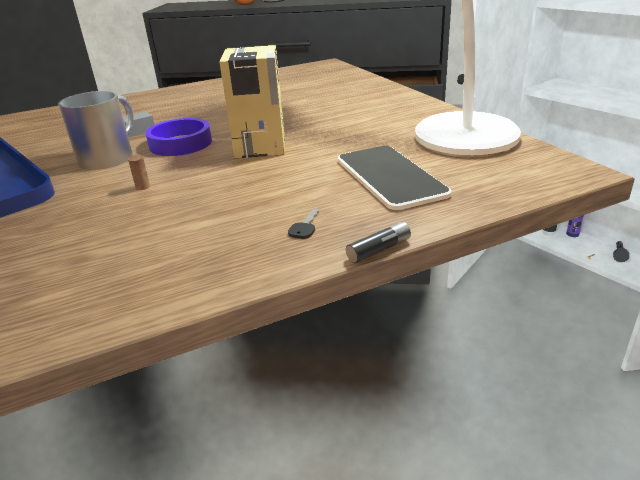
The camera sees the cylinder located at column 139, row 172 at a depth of 0.633 meters.
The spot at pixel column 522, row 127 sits 1.788 meters from the camera.
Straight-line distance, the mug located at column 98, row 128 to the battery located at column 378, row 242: 0.422 meters.
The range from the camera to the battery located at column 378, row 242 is 0.483 meters.
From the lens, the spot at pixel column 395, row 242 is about 0.494 meters away.
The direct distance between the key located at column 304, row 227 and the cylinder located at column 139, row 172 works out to 0.234 meters.
